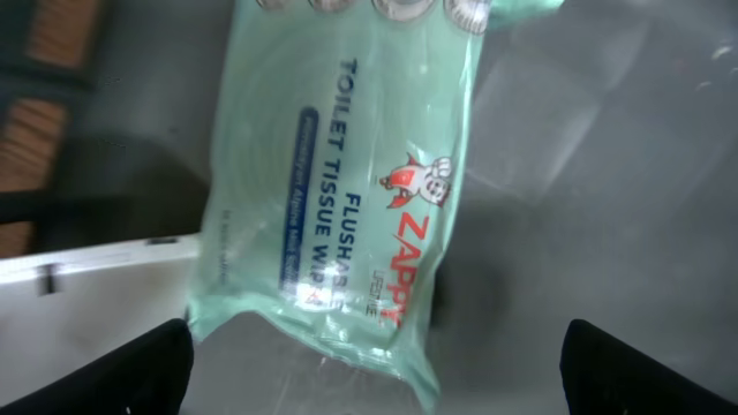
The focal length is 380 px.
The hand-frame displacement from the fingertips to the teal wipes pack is 0.5 cm left, 5.2 cm up and 1.2 cm forward.
